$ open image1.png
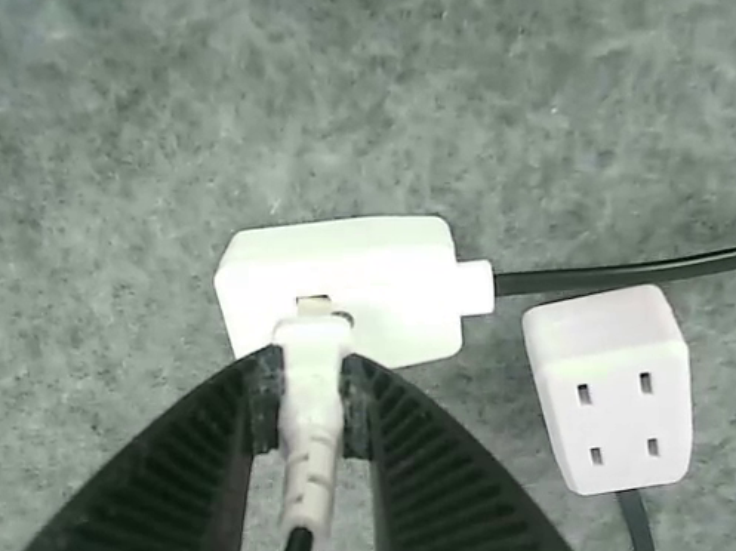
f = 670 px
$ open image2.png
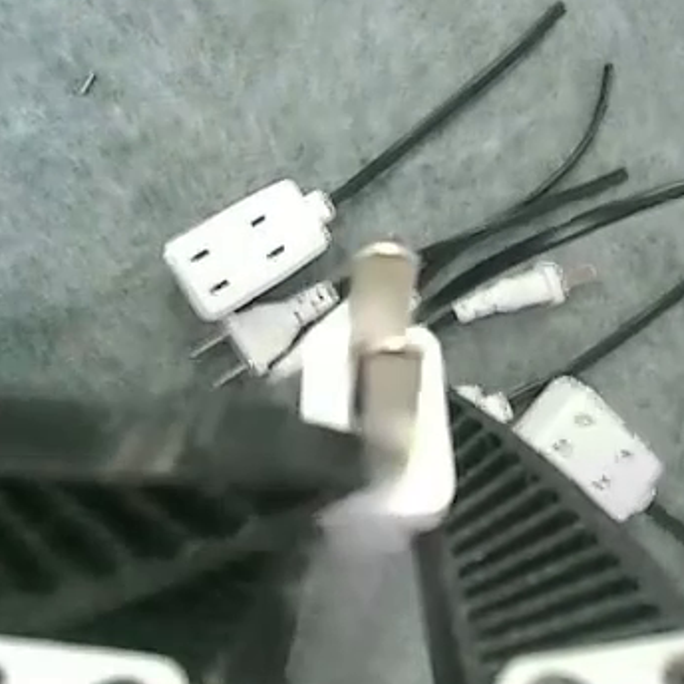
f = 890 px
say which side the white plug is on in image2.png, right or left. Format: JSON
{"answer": "right"}
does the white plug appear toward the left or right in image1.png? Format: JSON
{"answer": "right"}
